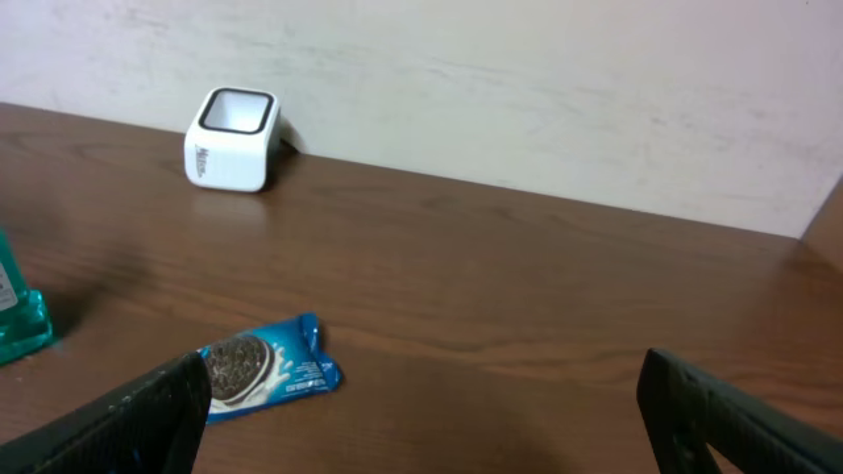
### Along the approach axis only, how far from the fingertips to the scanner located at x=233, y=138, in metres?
about 0.389 metres

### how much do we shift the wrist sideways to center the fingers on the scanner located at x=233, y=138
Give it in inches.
left by 7.9 inches

